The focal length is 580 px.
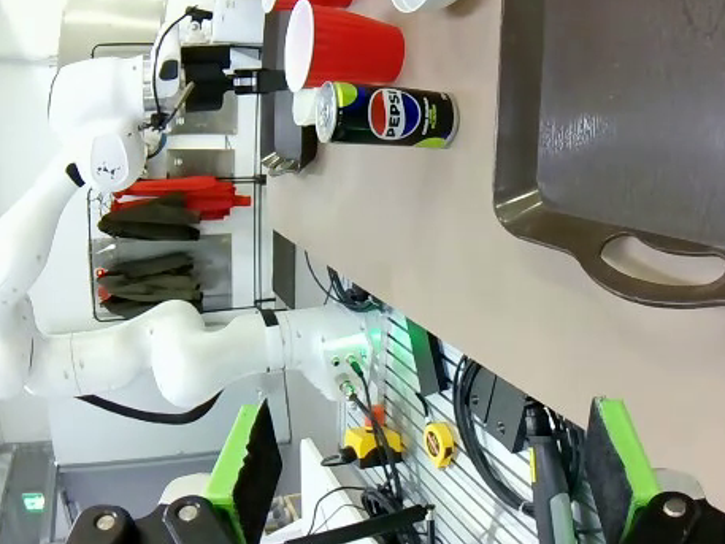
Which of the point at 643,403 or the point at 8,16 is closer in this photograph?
the point at 643,403

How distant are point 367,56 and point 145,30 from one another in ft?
12.204

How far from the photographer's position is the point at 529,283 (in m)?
0.411

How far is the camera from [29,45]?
3.311 m

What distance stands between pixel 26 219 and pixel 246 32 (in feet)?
11.840

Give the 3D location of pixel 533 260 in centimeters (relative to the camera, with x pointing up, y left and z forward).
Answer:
(0.8, -12.4, 40.4)

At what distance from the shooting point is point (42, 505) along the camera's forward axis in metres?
3.627

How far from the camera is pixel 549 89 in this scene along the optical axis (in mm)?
365

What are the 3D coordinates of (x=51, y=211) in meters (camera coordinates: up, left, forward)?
(0.076, 0.416, 0.690)

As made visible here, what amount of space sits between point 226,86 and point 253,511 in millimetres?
657

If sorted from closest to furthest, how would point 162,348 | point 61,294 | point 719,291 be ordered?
point 719,291 → point 162,348 → point 61,294

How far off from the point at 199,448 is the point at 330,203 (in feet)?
14.871

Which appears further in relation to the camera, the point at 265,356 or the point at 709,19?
the point at 265,356

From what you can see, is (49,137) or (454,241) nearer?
(454,241)

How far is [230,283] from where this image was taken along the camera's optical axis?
467.7 centimetres

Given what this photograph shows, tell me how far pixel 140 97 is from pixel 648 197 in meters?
0.582

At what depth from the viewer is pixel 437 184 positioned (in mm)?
527

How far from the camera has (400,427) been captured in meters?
0.976

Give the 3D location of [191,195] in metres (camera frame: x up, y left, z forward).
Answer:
(0.549, 1.268, 4.097)

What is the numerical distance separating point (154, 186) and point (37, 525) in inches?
101.92

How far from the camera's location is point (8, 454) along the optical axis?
13.149 ft

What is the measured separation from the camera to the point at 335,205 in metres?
0.787

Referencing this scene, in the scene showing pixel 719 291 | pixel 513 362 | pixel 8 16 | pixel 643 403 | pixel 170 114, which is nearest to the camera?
pixel 719 291
